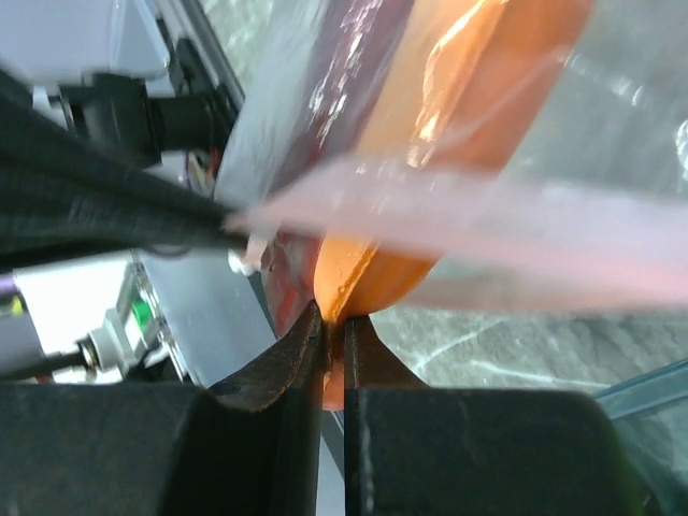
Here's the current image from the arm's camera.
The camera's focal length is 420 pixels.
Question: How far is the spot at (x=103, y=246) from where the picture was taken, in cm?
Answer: 12.0 centimeters

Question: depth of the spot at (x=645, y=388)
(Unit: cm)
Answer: 22.0 centimeters

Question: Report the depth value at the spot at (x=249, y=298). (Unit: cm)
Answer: 52.2 centimeters

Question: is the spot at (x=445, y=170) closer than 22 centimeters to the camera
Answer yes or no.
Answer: yes

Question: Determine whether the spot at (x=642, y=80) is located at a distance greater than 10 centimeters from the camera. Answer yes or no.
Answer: yes

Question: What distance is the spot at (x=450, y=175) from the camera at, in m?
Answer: 0.094 meters

